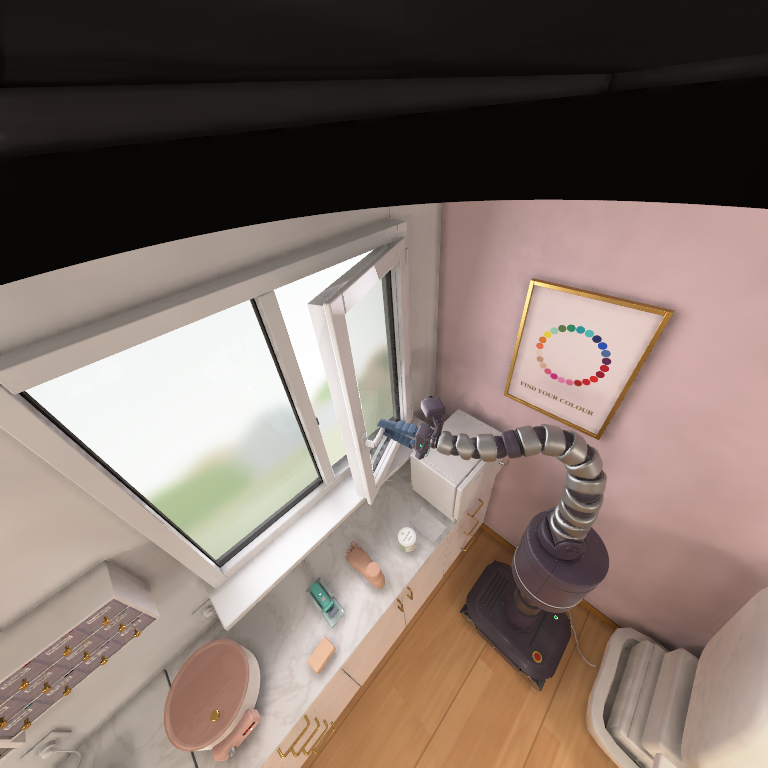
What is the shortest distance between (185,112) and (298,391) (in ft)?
2.567

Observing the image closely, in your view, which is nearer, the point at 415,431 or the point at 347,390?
the point at 347,390

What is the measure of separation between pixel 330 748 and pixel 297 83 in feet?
9.478

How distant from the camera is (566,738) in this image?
1.593 metres

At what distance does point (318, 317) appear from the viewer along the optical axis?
30.95 inches

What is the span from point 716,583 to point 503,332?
134.7cm

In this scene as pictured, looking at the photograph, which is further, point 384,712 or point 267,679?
point 384,712

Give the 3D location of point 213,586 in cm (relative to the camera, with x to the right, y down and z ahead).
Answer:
(-63.7, 75.7, 116.1)

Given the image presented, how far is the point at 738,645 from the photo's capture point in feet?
3.531

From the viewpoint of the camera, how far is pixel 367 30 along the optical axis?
1.501 feet

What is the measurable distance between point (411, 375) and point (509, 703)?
1.875 meters

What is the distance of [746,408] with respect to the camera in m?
0.926

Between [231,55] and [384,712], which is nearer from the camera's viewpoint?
[231,55]

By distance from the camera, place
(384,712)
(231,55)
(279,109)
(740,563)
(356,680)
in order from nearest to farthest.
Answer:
1. (231,55)
2. (279,109)
3. (740,563)
4. (356,680)
5. (384,712)

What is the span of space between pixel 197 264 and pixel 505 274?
1.068 meters

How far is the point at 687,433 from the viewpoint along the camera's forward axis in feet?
3.517

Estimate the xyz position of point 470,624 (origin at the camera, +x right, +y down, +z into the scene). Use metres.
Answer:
(0.543, 1.509, 1.950)

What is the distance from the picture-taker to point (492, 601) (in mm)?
1892

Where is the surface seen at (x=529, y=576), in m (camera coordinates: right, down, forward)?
(0.601, 0.795, 1.284)

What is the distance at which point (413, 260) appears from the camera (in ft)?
4.277

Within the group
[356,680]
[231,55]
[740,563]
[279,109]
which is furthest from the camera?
[356,680]

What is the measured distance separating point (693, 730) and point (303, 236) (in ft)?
7.282

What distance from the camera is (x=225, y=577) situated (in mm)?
1187
